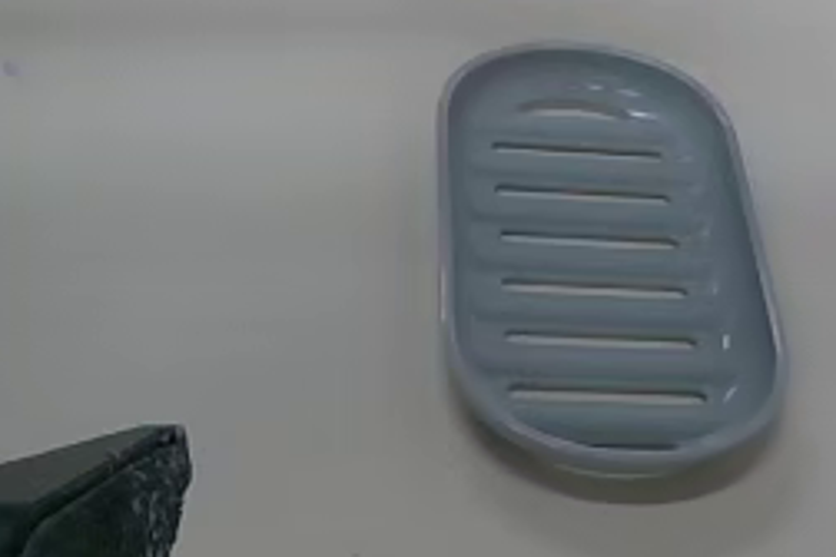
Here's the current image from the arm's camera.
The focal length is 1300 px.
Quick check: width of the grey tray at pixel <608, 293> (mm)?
~54 mm
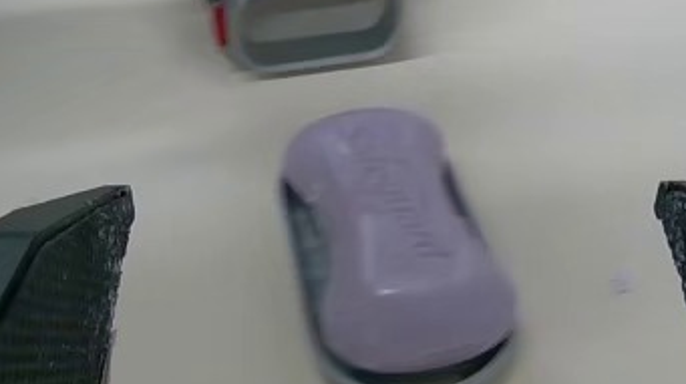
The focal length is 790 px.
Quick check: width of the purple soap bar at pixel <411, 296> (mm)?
~48 mm
